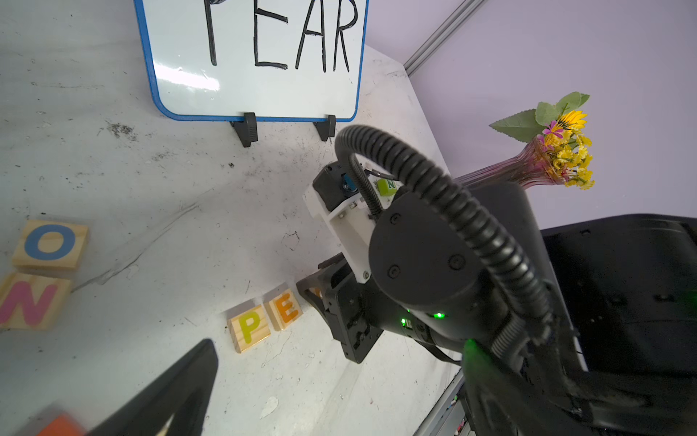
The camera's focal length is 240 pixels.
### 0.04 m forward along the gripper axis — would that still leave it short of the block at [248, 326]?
Yes

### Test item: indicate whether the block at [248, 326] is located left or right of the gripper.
left

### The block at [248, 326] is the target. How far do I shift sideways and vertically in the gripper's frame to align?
Left by 0.087 m and down by 0.099 m

